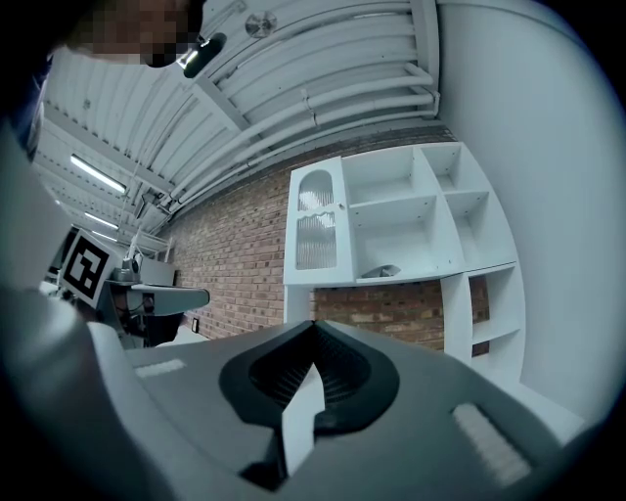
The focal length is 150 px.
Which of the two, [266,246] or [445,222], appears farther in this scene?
[266,246]

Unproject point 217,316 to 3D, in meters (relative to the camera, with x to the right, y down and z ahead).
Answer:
(-0.891, 0.633, 1.139)

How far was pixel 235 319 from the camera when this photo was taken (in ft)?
3.457

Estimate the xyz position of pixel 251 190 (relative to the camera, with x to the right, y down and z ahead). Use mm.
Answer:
(-679, -614, 1463)

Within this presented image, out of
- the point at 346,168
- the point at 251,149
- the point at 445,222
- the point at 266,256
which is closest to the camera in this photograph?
the point at 445,222

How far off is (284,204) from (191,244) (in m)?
1.597

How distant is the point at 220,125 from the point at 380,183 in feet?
5.990

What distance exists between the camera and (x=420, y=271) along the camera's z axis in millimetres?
638

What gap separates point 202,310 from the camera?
49.00 inches

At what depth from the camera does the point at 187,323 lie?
1.305 m

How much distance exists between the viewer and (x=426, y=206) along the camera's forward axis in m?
0.570

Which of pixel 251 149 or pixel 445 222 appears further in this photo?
pixel 251 149

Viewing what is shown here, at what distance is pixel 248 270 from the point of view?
1139 mm

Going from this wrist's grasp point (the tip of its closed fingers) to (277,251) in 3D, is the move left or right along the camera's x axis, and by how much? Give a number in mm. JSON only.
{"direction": "left", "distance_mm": 274}

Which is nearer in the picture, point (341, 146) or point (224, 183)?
point (341, 146)

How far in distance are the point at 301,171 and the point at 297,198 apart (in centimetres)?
18.4

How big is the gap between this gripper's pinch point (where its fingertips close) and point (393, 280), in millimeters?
470

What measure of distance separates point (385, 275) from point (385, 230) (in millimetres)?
293

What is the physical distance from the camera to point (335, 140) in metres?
1.214

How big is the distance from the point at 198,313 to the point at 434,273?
196.5cm

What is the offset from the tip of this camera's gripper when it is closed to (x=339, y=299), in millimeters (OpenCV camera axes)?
(150, 249, 711)

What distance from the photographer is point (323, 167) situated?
0.725 m

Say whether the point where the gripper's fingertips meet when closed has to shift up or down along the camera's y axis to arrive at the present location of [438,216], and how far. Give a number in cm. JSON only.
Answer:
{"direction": "up", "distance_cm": 18.2}

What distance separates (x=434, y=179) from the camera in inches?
19.95

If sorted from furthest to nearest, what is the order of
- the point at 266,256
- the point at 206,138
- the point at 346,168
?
the point at 206,138
the point at 266,256
the point at 346,168

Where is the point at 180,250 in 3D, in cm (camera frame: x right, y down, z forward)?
(-210.3, 5.7, 184.4)

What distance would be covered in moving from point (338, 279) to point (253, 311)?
2.654ft
